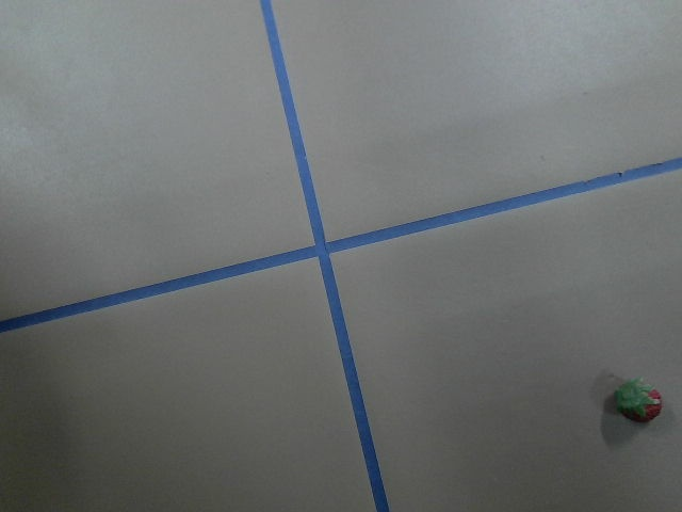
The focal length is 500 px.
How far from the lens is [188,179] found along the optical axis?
0.44 m

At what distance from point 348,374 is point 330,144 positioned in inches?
7.86

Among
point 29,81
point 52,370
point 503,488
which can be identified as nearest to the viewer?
point 503,488

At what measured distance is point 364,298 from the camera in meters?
0.42

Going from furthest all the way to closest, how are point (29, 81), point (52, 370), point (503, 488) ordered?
point (29, 81), point (52, 370), point (503, 488)

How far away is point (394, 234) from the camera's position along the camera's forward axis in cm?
42.5

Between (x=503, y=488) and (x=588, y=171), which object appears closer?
(x=503, y=488)

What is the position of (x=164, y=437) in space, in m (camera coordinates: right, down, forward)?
(-0.145, 0.147, 0.407)

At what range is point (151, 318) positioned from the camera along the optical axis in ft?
1.39

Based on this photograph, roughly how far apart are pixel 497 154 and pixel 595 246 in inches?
4.47

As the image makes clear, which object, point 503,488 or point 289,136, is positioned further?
point 289,136

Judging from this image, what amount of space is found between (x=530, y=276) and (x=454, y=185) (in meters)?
0.10

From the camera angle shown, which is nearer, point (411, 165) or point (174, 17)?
point (411, 165)

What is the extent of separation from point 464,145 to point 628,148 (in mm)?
141

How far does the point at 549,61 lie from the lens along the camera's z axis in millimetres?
443

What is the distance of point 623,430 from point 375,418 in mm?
199

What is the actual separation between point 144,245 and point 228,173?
9.7cm

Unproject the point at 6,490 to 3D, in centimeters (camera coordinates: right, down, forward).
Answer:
(-27.6, 19.1, 40.6)

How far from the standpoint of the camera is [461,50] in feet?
1.47

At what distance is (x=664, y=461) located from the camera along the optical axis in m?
0.39

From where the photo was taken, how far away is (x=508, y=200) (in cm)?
42.6

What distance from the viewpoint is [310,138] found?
0.44 metres

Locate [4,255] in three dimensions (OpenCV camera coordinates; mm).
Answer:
(-296, -3, 435)
